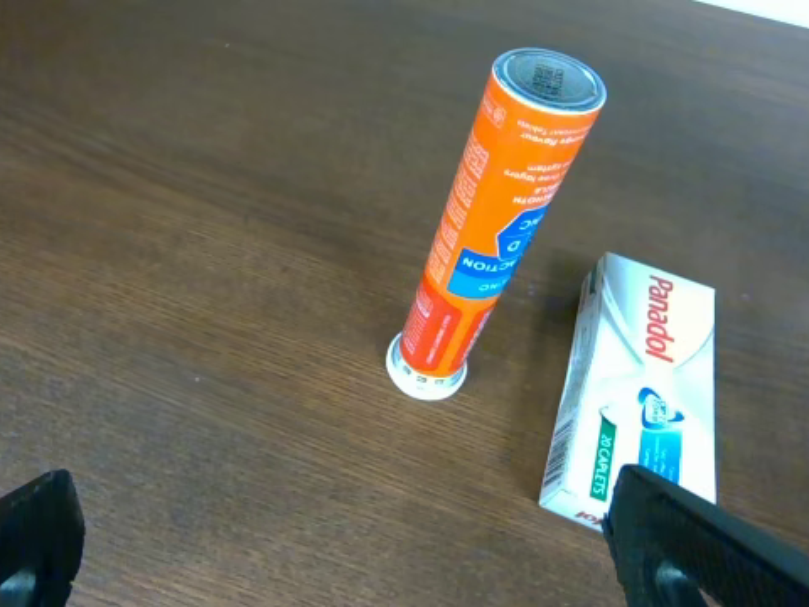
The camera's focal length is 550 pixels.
In tool terms, how much left/right and up/down until the tool tip points at the orange cylindrical tube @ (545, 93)?
Answer:
right by 47 millimetres and up by 60 millimetres
Is the white-and-blue Panadol carton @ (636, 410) to your left, gripper-wise?
Answer:
no
Would moving the gripper 100 millimetres in its pointing direction leave it still before the orange cylindrical tube?
Answer:
no
Estimate how much forward motion is left before the fingertips come level with the white-and-blue Panadol carton.
Answer:
97 millimetres
